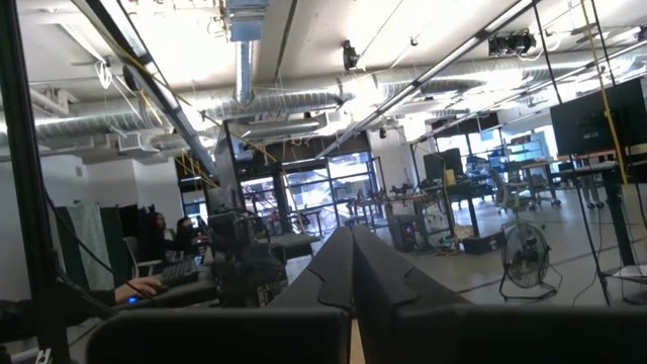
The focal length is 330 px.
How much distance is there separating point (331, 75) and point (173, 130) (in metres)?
2.58

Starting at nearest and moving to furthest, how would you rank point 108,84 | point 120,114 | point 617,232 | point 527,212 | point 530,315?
point 530,315
point 617,232
point 108,84
point 120,114
point 527,212

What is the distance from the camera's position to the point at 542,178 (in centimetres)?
494.7

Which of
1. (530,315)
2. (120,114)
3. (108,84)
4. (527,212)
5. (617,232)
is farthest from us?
(527,212)

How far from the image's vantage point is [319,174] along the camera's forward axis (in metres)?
5.44

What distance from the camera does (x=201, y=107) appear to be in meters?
4.57

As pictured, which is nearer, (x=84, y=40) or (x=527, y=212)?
(x=84, y=40)

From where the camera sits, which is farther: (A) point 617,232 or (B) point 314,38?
(B) point 314,38

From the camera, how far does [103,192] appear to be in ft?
17.05

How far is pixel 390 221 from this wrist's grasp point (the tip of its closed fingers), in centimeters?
522.7

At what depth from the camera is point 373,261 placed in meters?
0.08

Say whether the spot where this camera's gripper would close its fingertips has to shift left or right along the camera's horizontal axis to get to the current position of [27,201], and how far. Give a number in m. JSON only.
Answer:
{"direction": "left", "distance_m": 0.586}

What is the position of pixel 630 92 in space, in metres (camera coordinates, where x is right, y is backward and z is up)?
(2.071, -2.175, 0.615)

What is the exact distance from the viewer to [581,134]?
2.48m

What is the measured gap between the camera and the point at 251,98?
472.3cm

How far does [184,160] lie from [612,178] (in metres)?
5.45

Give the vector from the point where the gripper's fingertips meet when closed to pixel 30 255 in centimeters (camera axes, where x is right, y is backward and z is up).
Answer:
(-57.6, -52.4, -12.0)

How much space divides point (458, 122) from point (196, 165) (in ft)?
14.45

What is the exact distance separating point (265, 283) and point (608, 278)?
10.632ft

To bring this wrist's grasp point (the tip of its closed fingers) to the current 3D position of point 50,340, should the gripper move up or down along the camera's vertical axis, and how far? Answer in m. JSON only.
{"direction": "down", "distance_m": 0.285}

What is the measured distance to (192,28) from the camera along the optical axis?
3.32 m

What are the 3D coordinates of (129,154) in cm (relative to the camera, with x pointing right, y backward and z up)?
(-303.1, -517.6, 48.1)

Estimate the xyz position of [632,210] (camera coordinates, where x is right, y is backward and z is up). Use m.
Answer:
(2.922, -3.046, -0.247)

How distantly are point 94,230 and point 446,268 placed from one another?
202.51 inches

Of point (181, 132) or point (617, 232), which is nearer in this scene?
point (617, 232)

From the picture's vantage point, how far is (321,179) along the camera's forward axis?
542.2 centimetres

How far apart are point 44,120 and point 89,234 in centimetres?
176.8
